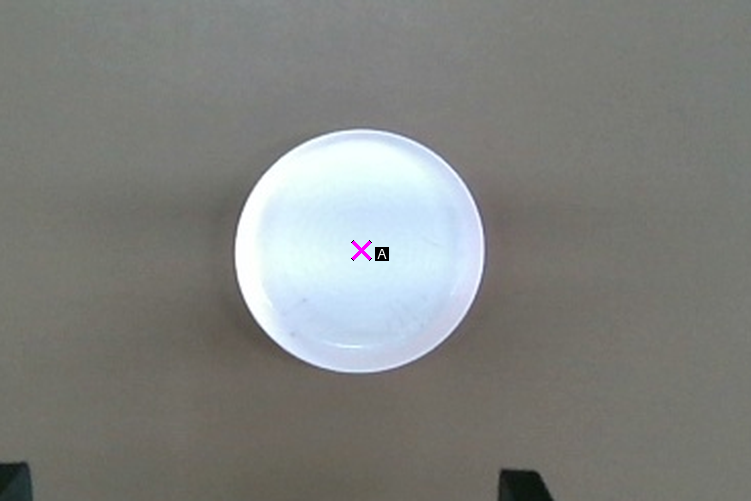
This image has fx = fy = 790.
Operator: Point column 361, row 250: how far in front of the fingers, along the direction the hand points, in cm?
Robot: 43.7
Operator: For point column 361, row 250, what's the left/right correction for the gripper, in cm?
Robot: right by 4.3
